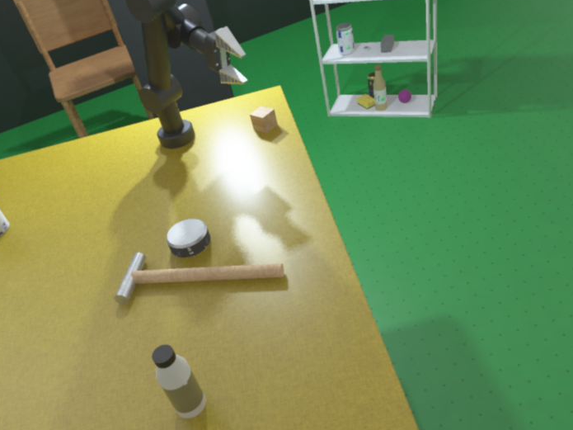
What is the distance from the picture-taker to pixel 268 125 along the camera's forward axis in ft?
4.46

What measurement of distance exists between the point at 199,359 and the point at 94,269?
35.6 cm

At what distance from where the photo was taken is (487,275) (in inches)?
71.79

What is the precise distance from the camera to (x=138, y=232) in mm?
1151

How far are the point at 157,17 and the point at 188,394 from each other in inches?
31.83

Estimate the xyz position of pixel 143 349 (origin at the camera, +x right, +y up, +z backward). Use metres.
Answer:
(-0.242, -0.228, -0.900)

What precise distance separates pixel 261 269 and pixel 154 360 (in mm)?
294

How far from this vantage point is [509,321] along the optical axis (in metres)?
1.67

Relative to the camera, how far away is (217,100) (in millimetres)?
2419

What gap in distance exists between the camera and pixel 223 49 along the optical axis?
1146 millimetres

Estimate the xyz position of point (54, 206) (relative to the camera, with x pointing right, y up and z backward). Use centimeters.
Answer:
(-56.5, 2.0, -129.3)

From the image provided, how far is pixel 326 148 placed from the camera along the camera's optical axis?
2.60 metres

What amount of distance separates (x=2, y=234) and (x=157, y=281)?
489 mm

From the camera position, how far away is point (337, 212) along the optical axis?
7.287ft

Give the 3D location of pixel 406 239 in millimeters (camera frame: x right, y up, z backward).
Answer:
(455, -94, -2025)

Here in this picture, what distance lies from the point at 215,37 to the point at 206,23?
1.16 meters

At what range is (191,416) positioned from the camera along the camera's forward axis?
78.2cm
